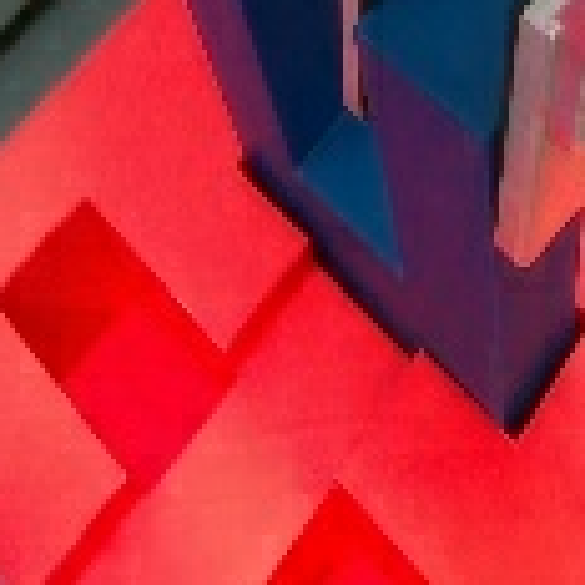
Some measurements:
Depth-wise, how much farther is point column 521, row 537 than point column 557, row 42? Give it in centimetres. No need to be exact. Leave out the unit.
8
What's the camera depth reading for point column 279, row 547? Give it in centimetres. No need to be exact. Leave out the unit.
20
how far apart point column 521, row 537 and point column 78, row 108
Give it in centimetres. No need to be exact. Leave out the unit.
17
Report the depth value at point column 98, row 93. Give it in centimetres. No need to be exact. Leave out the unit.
26
